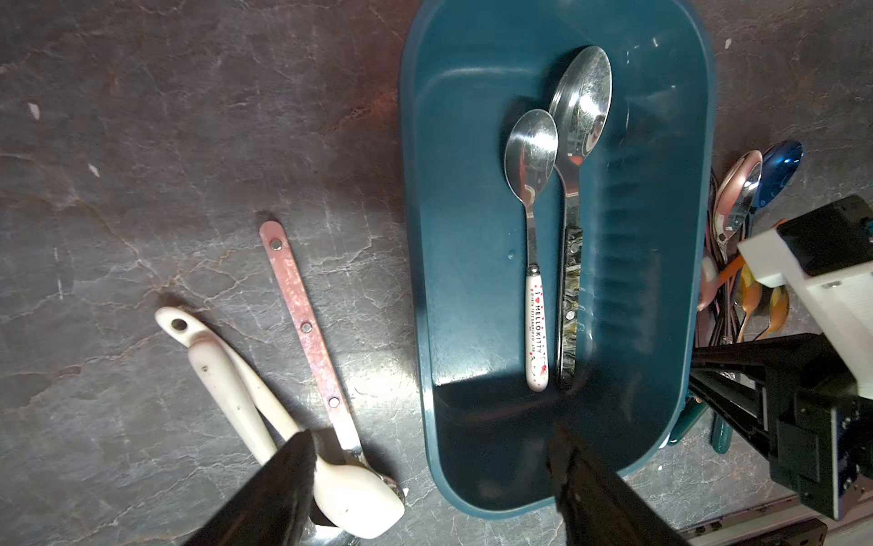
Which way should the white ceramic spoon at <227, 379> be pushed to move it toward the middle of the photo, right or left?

right

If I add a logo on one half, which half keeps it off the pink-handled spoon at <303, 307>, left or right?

right

